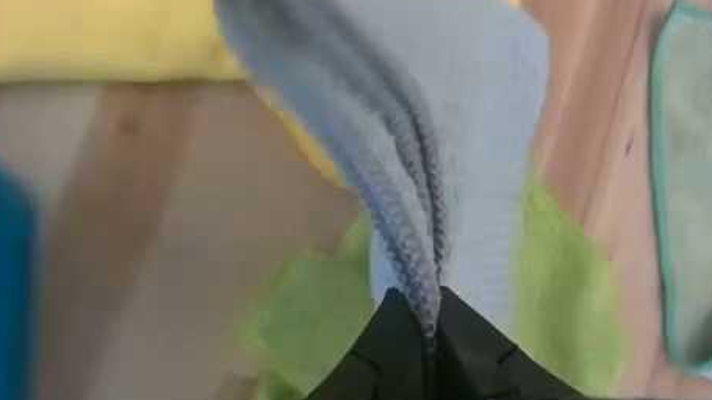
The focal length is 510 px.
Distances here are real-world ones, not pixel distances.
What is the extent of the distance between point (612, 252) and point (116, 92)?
27.5 cm

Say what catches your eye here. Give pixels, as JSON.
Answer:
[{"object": "grey-blue towel", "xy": [409, 274]}]

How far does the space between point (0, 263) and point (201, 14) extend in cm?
13.6

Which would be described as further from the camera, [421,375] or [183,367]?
[183,367]

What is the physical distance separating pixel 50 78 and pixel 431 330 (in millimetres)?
208

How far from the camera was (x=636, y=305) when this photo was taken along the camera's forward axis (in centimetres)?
29.7

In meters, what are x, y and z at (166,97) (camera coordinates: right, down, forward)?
(-0.085, -0.046, 0.229)

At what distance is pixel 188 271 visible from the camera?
0.230 m

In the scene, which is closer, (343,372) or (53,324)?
(343,372)

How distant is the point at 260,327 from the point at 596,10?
25.5cm

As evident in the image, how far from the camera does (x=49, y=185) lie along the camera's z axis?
0.216m

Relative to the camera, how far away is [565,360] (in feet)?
0.875

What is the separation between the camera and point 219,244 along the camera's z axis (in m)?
0.234

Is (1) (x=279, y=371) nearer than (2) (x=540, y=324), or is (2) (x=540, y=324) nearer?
(1) (x=279, y=371)

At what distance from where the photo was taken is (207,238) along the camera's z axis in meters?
0.232

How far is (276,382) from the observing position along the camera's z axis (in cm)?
21.8

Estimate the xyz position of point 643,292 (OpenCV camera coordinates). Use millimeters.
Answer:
(172, 56, 298)

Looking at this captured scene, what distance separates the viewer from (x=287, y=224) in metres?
0.242
